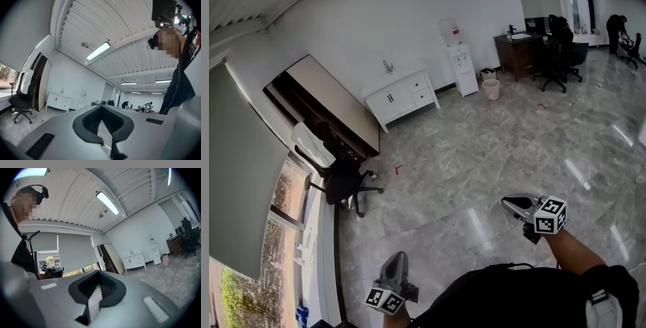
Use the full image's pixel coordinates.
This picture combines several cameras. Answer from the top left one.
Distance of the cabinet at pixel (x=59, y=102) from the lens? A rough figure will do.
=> About 170 centimeters
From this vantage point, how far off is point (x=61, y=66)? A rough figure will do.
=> About 227 centimeters
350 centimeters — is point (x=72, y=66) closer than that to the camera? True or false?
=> True
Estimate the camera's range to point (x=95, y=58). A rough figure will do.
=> About 222 centimeters
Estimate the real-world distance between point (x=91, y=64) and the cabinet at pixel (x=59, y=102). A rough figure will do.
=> About 268 centimeters
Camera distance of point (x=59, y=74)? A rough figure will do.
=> About 220 centimeters
